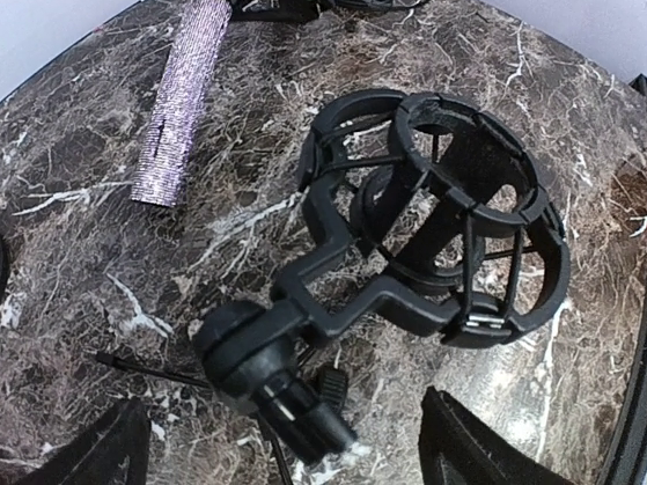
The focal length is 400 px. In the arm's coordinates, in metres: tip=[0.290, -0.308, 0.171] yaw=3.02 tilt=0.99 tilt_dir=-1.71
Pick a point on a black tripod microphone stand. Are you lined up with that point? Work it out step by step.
Black tripod microphone stand: at (262, 360)
Going straight down, the gripper lands at: (284, 419)
Gap right in the image ≈ -0.005 m
Gap up in the image ≈ 0.008 m
Image right, in the arm's axes = (cos(yaw), sin(yaw)) = (cos(3.02), sin(3.02)) = (-0.993, 0.121)
Image up, in the arm's axes = (-sin(yaw), cos(yaw)) = (-0.121, -0.993)
Move = gap right * image right + gap up * image up = -0.005 * (-0.993, 0.121) + 0.008 * (-0.121, -0.993) = (0.004, -0.009) m
Target = tip + move = (0.290, -0.308) + (0.004, -0.009) = (0.294, -0.317) m
Distance to move = sqrt(0.004^2 + (-0.009)^2) = 0.010 m
Lined up (within 0.02 m)? 0.010 < 0.02, so yes
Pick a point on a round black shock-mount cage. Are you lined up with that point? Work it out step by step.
Round black shock-mount cage: at (320, 207)
Going straight down, the gripper lands at: (284, 419)
Gap right in the image ≈ 0.008 m
Gap up in the image ≈ 0.047 m
Image right, in the arm's axes = (cos(yaw), sin(yaw)) = (cos(3.02), sin(3.02)) = (-0.993, 0.121)
Image up, in the arm's axes = (-sin(yaw), cos(yaw)) = (-0.121, -0.993)
Move = gap right * image right + gap up * image up = 0.008 * (-0.993, 0.121) + 0.047 * (-0.121, -0.993) = (-0.014, -0.046) m
Target = tip + move = (0.290, -0.308) + (-0.014, -0.046) = (0.276, -0.354) m
Distance to move = sqrt((-0.014)^2 + (-0.046)^2) = 0.048 m
Lined up (within 0.02 m)? 0.048 >= 0.02, so no
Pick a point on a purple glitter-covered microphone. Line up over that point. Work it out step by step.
Purple glitter-covered microphone: at (178, 103)
Going straight down, the gripper lands at: (284, 419)
Gap right in the image ≈ -0.074 m
Gap up in the image ≈ 0.219 m
Image right, in the arm's axes = (cos(yaw), sin(yaw)) = (cos(3.02), sin(3.02)) = (-0.993, 0.121)
Image up, in the arm's axes = (-sin(yaw), cos(yaw)) = (-0.121, -0.993)
Move = gap right * image right + gap up * image up = -0.074 * (-0.993, 0.121) + 0.219 * (-0.121, -0.993) = (0.047, -0.226) m
Target = tip + move = (0.290, -0.308) + (0.047, -0.226) = (0.337, -0.534) m
Distance to move = sqrt(0.047^2 + (-0.226)^2) = 0.231 m
Already lined up (within 0.02 m)? 0.231 >= 0.02, so no
